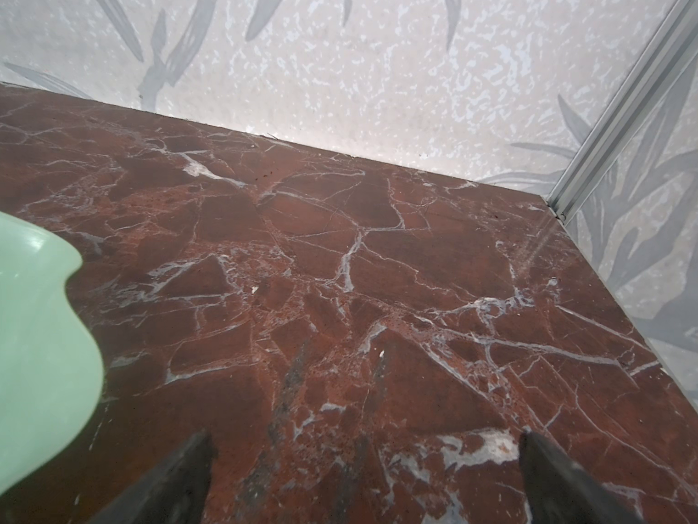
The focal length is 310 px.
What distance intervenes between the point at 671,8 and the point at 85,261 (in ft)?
2.03

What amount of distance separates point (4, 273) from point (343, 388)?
173 millimetres

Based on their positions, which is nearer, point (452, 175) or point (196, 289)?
point (196, 289)

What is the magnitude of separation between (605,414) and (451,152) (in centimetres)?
34.6

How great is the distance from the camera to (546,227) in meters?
0.37

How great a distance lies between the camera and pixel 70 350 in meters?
0.12

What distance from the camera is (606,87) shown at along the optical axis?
1.276 ft

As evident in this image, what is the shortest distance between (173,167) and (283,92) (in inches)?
6.82

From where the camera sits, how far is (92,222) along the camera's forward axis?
0.817 ft

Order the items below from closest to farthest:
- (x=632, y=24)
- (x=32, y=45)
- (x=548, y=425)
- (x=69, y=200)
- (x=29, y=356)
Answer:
(x=29, y=356), (x=548, y=425), (x=69, y=200), (x=632, y=24), (x=32, y=45)

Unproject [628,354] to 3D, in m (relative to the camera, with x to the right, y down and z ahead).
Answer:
(0.238, 0.073, 0.251)

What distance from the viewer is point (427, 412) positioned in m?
0.19

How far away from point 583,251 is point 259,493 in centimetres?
49.5

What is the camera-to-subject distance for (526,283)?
0.958ft

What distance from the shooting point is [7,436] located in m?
0.13

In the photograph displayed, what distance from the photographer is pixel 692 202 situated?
0.31 metres

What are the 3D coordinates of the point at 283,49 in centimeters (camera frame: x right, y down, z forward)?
(-7.8, -23.8, 38.1)

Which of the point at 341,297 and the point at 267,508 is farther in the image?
the point at 341,297

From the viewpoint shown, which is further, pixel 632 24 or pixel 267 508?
pixel 632 24

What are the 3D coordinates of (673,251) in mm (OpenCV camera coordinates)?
(354, -11, 322)

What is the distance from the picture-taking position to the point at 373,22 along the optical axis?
361 mm

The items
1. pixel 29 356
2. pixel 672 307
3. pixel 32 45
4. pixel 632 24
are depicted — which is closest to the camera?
pixel 29 356

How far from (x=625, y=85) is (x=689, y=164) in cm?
12.5
